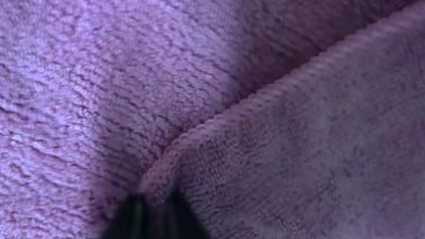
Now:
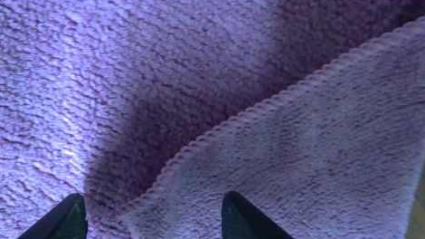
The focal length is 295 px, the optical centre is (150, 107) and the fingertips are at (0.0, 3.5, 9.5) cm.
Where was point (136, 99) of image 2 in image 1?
[161, 69]
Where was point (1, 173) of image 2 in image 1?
out of view
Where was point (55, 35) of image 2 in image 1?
out of view
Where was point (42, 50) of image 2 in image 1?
[52, 2]
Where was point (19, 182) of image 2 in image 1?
[14, 166]
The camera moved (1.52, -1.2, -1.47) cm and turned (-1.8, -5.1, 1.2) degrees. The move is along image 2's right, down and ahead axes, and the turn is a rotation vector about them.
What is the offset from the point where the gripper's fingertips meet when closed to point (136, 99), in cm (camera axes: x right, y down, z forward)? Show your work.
Match in image 1: (161, 69)
Lens distortion: small
Without the rotation = (161, 69) rotated by (1.8, 5.1, -1.2) degrees = (187, 59)
Shift in x = 187 - 136 = 51 px
Pixels from centre = 187 - 150 = 37 px
Depth = (focal length * move right - pixels from centre * move ahead) / shift = (295 * 1.52 - 37 * (-1.47)) / 51 = (448.4 - (-54.39)) / 51 = 502.79 / 51 = 9.9 cm
Right of the camera = (x - centre x) * depth / focal length = (136 - 150) * 9.9 / 295 = -0.5 cm
Down from the camera = (y - centre y) * depth / focal length = (99 - 107) * 9.9 / 295 = -0.3 cm
Offset = (right, down, depth) - fingertips = (-0.5, -0.3, 9.9) - (0.0, 3.5, 9.5) = (-0.5, -3.8, 0.4) cm
If I closed now, would that point be between the fingertips? no
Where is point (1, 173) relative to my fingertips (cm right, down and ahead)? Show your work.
Match in image 1: out of view, so can't triangulate
Depth by eye ~ 10.5 cm
Right of the camera = (x - centre x) * depth / focal length = (1 - 150) * 10.5 / 295 = -5.3 cm
Down from the camera = (y - centre y) * depth / focal length = (173 - 107) * 10.5 / 295 = 2.3 cm
Offset = (right, down, depth) - fingertips = (-5.3, 2.3, 10.5) - (0.0, 3.5, 9.5) = (-5.3, -1.2, 1.0) cm
If I closed now, would that point be between the fingertips? no
